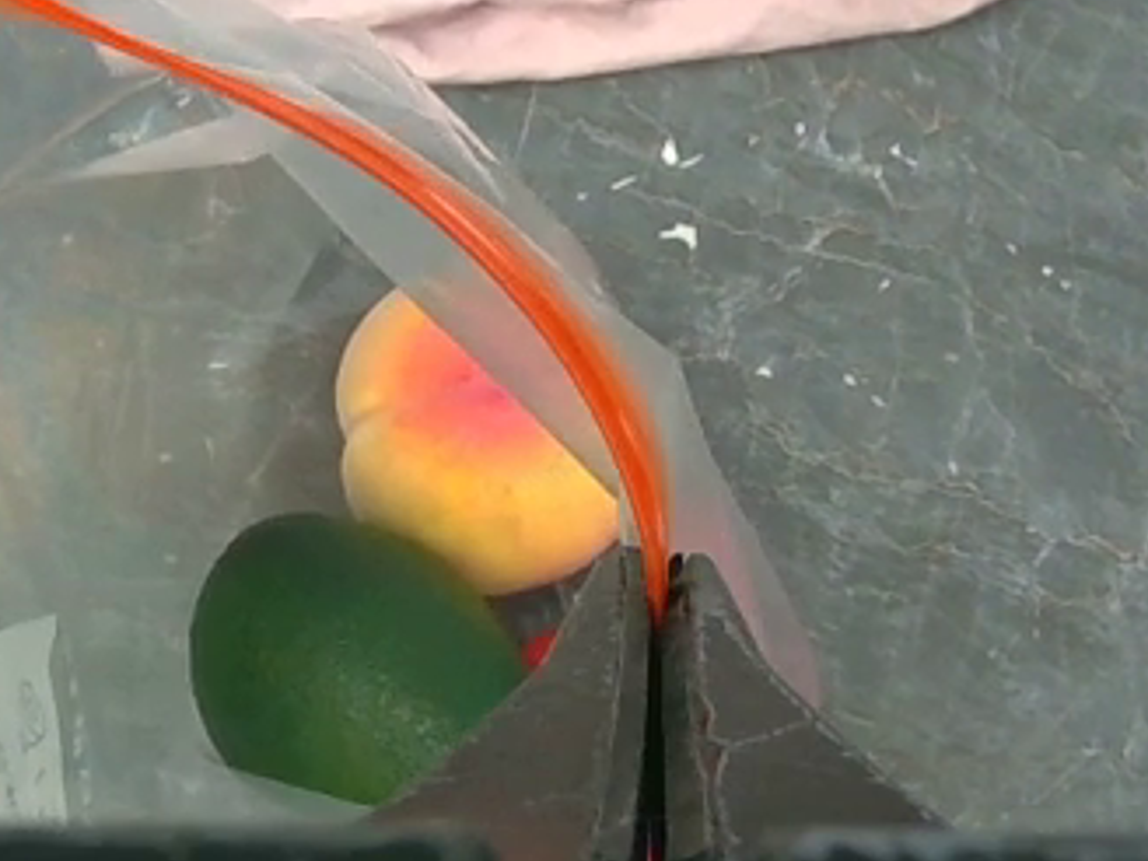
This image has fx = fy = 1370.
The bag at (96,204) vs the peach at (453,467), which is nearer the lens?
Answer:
The peach
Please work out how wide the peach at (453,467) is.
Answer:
40 millimeters
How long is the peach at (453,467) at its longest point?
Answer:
71 millimeters
